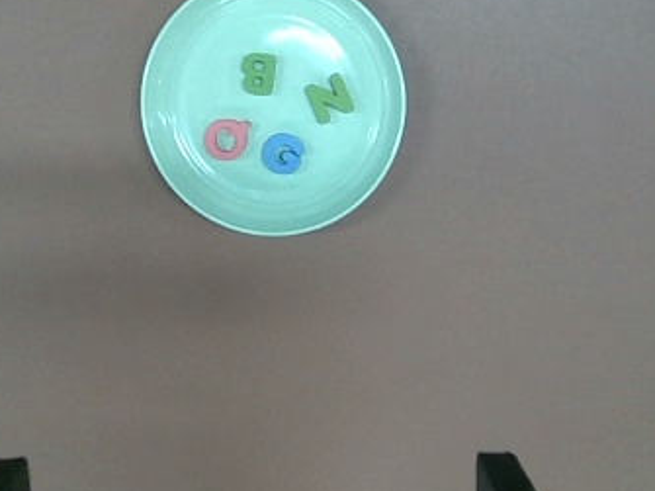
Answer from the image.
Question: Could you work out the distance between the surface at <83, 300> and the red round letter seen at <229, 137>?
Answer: 18.4 cm.

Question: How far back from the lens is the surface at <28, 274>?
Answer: 61.7 cm.

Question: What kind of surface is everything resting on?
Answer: It's a plain, smooth grey-brown surface.

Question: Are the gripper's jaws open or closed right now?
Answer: They're open.

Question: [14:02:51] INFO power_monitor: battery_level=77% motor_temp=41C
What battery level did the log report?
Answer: The log reported a battery level of 77%.

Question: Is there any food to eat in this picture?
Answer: No, there isn't.

